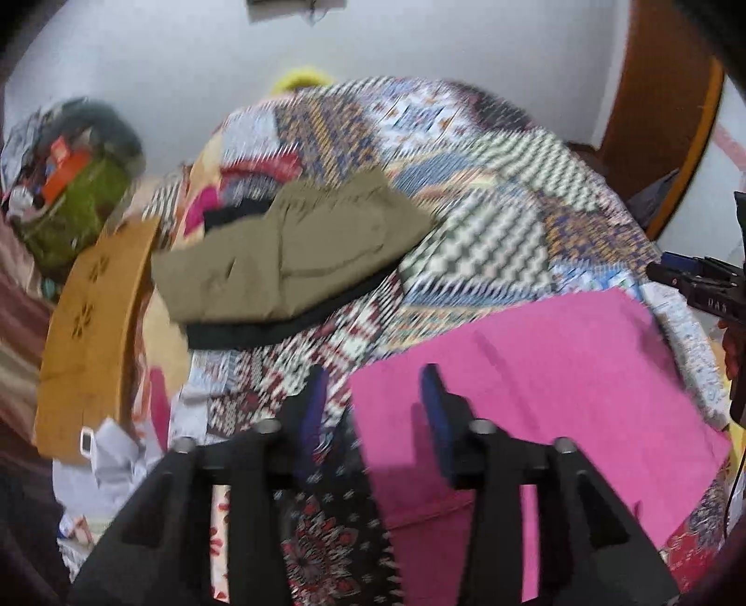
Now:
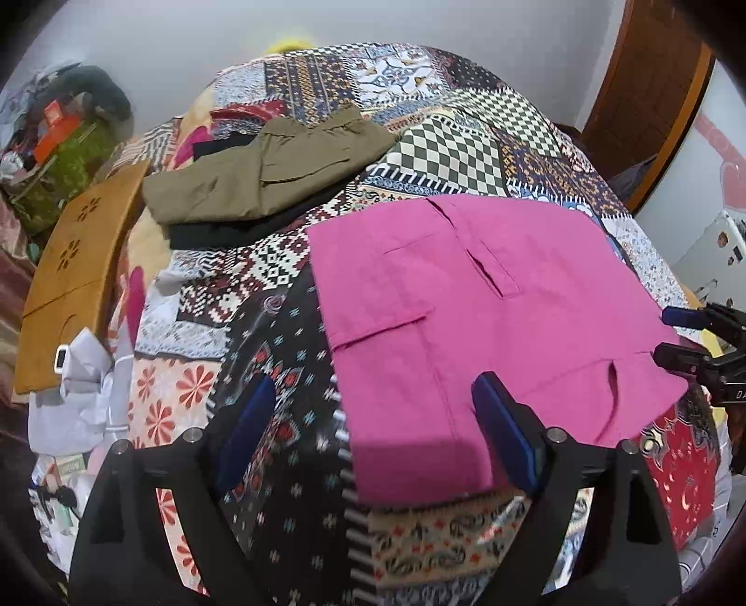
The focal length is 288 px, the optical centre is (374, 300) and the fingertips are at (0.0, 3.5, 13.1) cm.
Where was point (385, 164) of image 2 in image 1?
[428, 273]
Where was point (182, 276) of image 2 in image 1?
[206, 393]
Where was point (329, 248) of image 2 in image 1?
[375, 404]
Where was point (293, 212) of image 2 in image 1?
[322, 311]
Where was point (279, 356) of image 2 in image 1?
[331, 513]
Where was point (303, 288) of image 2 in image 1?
[347, 440]
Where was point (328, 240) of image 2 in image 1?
[374, 394]
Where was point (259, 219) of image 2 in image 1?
[284, 320]
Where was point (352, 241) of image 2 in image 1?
[400, 398]
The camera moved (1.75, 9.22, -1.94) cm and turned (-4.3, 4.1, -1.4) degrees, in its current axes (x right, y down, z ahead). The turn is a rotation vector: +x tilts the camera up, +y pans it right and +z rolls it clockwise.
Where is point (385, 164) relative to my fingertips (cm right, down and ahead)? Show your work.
Same point in image 1: (428, 273)
Lens distortion: too large to triangulate
Depth ≈ 25.5 cm
Right of the camera ≈ 1.0 cm
Down from the camera ≈ -13.1 cm
Offset = (right, down, depth) − fingertips = (1.0, -13.1, 25.5) − (0.0, 3.5, 13.1) = (1.0, -16.6, 12.4) cm
Would the fingertips close on that exact spot? no
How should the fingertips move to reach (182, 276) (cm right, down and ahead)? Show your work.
Same point in image 1: (206, 393)
Lens distortion: too large to triangulate
Depth ≈ 24.8 cm
Right of the camera ≈ -19.9 cm
Down from the camera ≈ -2.5 cm
Offset = (right, down, depth) − fingertips = (-19.9, -2.5, 24.8) − (0.0, 3.5, 13.1) = (-19.9, -6.0, 11.7) cm
Would the fingertips close on that exact spot? no
